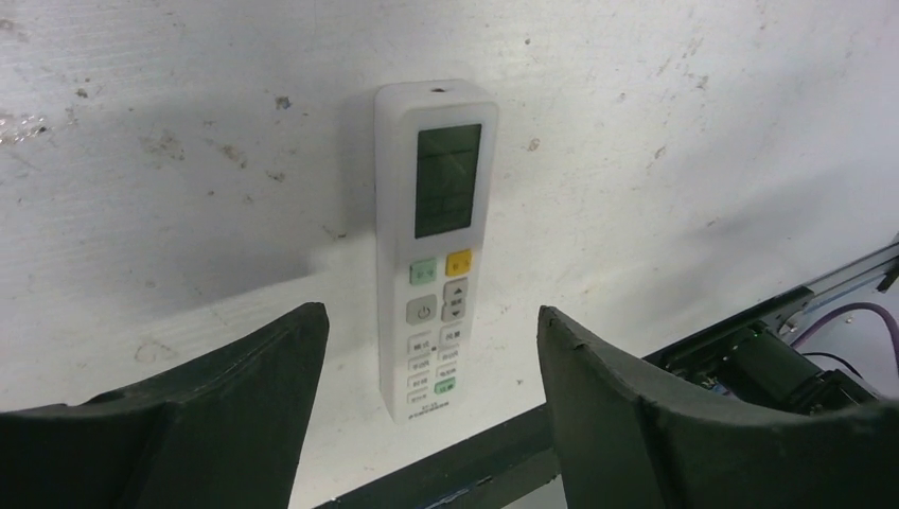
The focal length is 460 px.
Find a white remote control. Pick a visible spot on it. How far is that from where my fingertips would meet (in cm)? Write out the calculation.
Where the fingertips would meet: at (431, 312), depth ~ 14.9 cm
White remote control: at (435, 116), depth ~ 13.2 cm
Ahead = object depth - fingertip depth = 13.2 - 14.9 = -1.7 cm
Right of the fingertips ~ 0.2 cm
Down from the fingertips ~ -5.8 cm
Straight-line distance = sqrt(ahead**2 + right**2 + down**2) = sqrt((-1.7)**2 + 0.2**2 + (-5.8)**2) = 6.0 cm
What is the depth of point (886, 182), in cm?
37.3
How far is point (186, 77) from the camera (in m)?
0.114
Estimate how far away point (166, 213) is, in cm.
13.1
